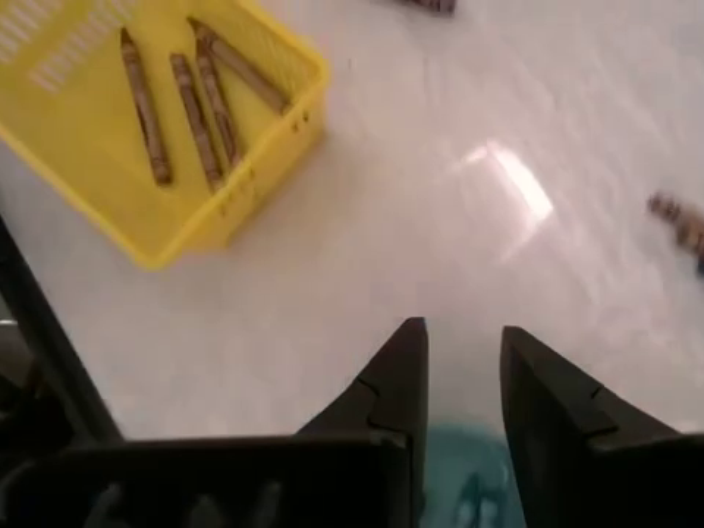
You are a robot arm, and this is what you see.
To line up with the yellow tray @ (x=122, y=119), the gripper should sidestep left.
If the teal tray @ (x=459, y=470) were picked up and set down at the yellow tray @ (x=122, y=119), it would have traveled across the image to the left.
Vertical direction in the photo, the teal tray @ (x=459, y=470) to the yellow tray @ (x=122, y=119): up.
